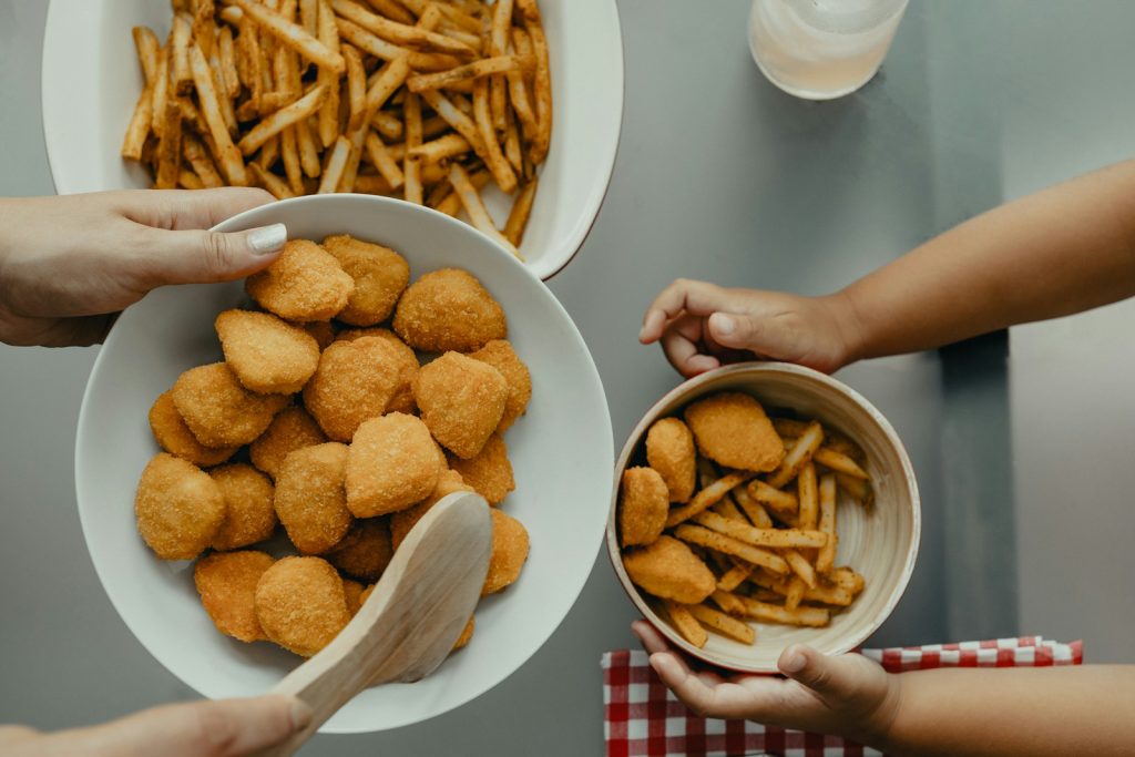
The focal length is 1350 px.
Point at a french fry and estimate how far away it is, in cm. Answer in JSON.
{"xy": [216, 121], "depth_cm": 69.2}
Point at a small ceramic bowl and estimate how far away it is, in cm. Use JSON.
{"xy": [855, 522], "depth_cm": 72.0}
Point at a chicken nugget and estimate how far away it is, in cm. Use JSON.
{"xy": [223, 407], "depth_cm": 58.1}
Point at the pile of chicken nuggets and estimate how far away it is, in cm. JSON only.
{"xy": [333, 436], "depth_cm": 60.9}
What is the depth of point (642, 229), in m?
0.777
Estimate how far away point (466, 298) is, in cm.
60.8
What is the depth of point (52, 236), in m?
0.616
